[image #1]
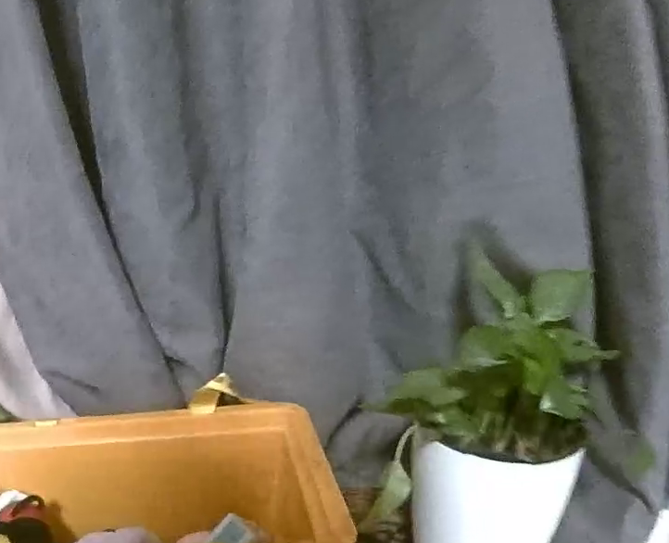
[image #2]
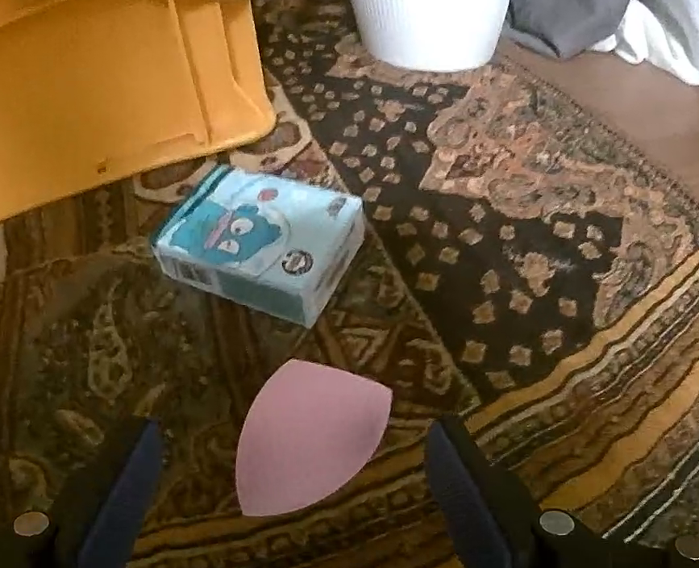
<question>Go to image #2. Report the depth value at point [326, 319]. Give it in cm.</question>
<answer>18.9 cm.</answer>
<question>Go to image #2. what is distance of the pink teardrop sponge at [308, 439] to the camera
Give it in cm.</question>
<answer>13.0 cm.</answer>
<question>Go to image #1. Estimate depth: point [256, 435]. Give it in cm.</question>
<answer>44.8 cm.</answer>
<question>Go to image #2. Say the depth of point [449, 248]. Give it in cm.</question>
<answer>21.3 cm.</answer>
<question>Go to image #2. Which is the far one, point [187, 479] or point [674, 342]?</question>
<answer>Point [674, 342].</answer>
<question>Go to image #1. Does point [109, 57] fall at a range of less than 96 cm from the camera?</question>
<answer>Yes.</answer>
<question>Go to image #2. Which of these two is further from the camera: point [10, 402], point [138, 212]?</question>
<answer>Point [138, 212].</answer>
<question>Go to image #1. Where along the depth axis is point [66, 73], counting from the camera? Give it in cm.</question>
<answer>40.8 cm.</answer>
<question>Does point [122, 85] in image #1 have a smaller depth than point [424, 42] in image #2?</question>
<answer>No.</answer>
